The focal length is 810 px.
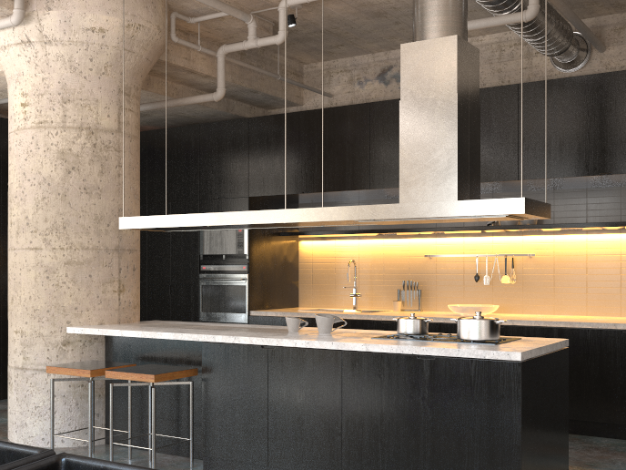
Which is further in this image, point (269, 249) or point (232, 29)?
point (269, 249)

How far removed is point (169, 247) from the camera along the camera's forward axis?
30.2ft

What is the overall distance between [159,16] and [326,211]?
2.60 meters

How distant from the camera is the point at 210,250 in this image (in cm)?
890

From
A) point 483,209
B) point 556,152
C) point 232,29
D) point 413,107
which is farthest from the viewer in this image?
point 232,29

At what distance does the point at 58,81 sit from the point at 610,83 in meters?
4.47

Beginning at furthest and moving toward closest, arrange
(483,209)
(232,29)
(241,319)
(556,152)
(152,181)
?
1. (152,181)
2. (241,319)
3. (232,29)
4. (556,152)
5. (483,209)

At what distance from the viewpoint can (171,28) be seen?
6.98 meters

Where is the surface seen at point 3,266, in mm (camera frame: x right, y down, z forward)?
(-3316, 335, 8528)

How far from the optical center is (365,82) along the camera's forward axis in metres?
9.13

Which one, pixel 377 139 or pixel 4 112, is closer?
pixel 377 139

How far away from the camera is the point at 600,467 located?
5.67 meters

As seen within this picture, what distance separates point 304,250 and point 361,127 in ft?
6.61

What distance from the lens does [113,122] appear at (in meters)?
6.49

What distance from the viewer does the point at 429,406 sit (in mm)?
4550

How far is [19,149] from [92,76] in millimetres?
828

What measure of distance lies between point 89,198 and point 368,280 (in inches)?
144

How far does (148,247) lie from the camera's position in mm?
9374

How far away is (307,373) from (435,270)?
3886 millimetres

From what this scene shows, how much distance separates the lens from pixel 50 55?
6.27 meters

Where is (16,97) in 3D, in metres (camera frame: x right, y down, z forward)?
(-2.37, -1.10, 6.44)

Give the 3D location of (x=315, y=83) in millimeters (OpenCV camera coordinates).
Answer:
(23, -1759, 9479)

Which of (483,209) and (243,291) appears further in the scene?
(243,291)
